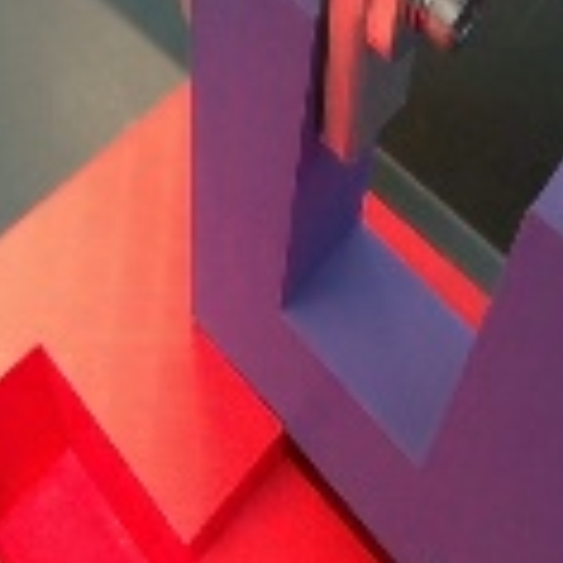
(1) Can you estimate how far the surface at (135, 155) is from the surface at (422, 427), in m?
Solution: 0.117 m.
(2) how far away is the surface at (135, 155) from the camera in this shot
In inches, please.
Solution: 9.4 in.
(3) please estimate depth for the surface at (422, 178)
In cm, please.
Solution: 30.6 cm.
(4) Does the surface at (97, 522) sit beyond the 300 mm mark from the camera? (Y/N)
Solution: N.
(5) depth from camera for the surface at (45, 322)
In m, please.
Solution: 0.208 m.
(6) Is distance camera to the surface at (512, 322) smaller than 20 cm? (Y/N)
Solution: Y.
